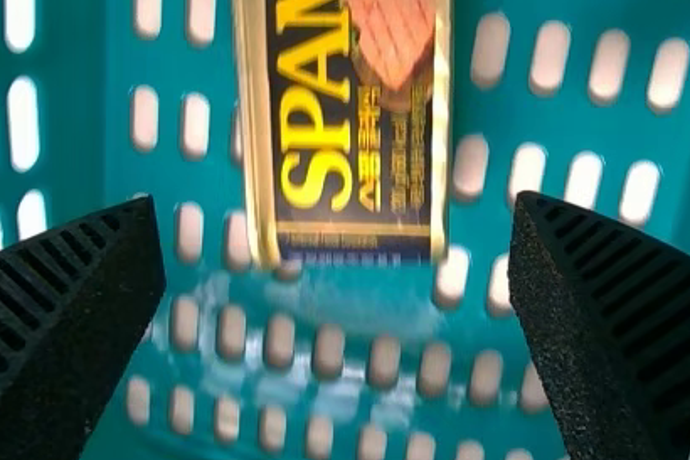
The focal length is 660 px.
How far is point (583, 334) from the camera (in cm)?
9.6
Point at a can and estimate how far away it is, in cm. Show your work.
Position in the image: (340, 71)
Opposite edges: (238, 79), (450, 70)
Size in pixels = √((450 - 238)² + (79 - 70)²) = 212 px
Physical size ≈ 5.0 cm
Depth = focal length · physical size / size in pixels = 660 · 5.0 / 212 = 15.6 cm
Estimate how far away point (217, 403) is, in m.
0.25
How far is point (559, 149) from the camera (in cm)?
20.6
